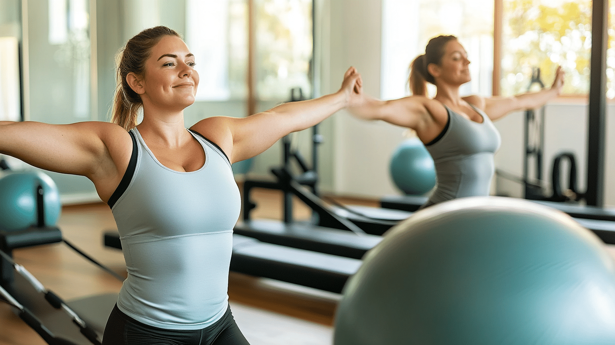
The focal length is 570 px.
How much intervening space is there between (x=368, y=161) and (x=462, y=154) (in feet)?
15.0

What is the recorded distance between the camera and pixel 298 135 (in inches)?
258

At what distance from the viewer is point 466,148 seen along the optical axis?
2.24m

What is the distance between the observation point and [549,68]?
5539mm

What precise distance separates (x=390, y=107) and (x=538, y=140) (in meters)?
3.90

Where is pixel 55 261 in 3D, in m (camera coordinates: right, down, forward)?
(-1.79, 0.63, 4.04)

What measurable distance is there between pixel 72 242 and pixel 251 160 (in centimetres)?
334

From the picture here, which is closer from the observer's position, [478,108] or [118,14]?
[478,108]

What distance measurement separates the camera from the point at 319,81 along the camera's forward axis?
7.00 m

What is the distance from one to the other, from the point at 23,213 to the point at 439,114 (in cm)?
263

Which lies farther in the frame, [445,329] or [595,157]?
[595,157]

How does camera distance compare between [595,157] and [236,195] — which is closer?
[236,195]

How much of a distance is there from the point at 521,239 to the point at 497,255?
0.05 meters

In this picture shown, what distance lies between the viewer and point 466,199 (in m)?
1.08

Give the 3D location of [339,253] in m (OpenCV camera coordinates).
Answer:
(0.20, 0.50, 3.50)

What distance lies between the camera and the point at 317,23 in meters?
6.96

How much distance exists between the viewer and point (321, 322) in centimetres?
286

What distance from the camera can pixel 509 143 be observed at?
5.77 m

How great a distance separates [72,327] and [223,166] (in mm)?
1637

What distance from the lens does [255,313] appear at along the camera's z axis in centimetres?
300

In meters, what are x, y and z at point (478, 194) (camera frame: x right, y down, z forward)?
(0.70, 0.09, 2.32)

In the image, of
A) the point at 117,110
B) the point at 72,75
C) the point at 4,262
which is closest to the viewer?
the point at 117,110

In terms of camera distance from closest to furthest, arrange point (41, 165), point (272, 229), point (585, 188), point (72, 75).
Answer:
point (41, 165) < point (272, 229) < point (585, 188) < point (72, 75)
